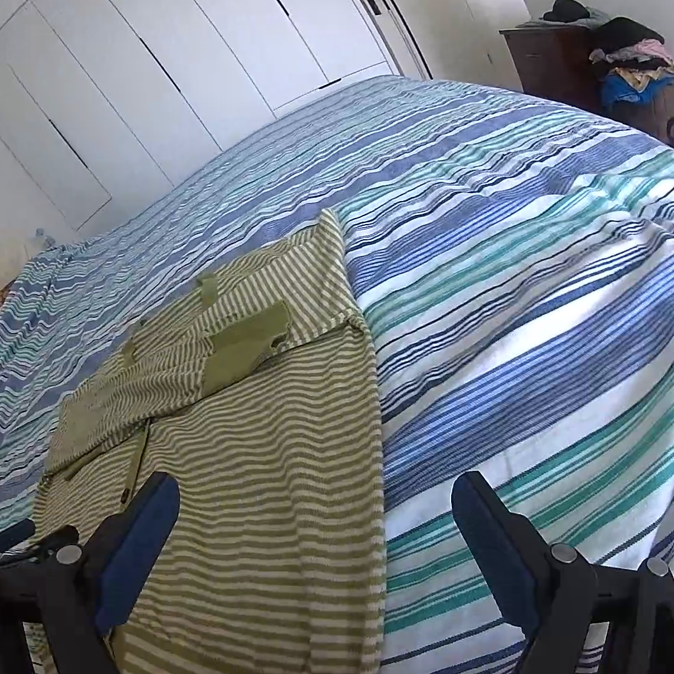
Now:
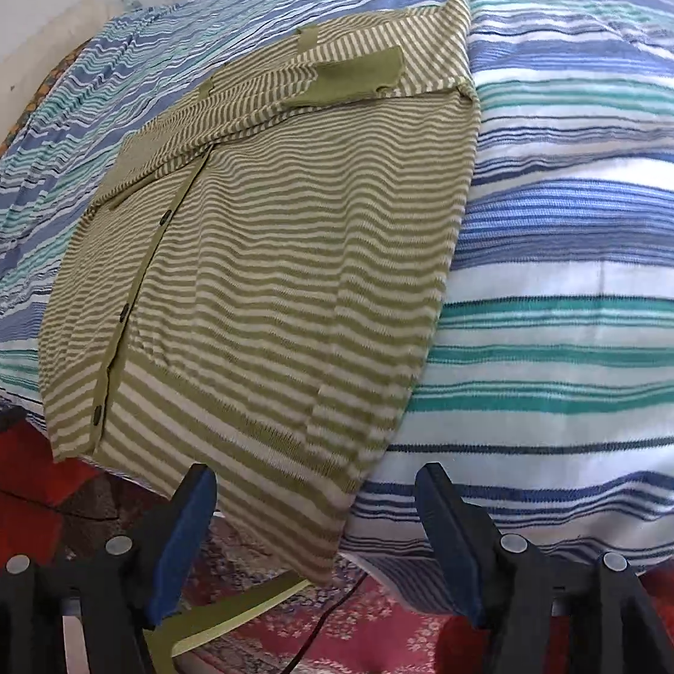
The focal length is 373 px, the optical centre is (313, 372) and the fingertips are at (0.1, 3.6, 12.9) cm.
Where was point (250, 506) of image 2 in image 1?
out of view
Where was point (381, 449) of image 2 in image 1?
[376, 666]
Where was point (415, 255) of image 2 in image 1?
[354, 508]
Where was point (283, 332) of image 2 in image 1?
[266, 599]
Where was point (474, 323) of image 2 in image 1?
[417, 547]
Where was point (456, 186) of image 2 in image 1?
[371, 432]
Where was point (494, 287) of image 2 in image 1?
[424, 512]
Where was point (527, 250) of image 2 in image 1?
[441, 469]
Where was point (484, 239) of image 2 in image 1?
[405, 472]
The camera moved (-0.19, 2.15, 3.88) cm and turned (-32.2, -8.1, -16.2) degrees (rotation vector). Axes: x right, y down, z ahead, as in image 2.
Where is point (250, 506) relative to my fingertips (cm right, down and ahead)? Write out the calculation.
Same point in image 1: out of view, so can't triangulate
Estimated depth: about 15.9 cm
Right of the camera: about -2.8 cm
Down from the camera: about 6.1 cm
From the fingertips = (right, down, depth) - fingertips = (-2.8, 6.1, 15.9) - (0.1, 3.6, 12.9) = (-2.9, 2.5, 3.0) cm
Between the fingers? no
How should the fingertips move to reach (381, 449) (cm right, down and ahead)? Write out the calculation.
Same point in image 1: (376, 666)
Lens distortion: too large to triangulate
Estimated depth: about 13.1 cm
Right of the camera = (x - centre x) * depth / focal length = (381 - 313) * 13.1 / 373 = 2.4 cm
Down from the camera = (y - centre y) * depth / focal length = (449 - 372) * 13.1 / 373 = 2.7 cm
From the fingertips = (right, down, depth) - fingertips = (2.4, 2.7, 13.1) - (0.1, 3.6, 12.9) = (2.3, -0.9, 0.2) cm
Between the fingers? maybe
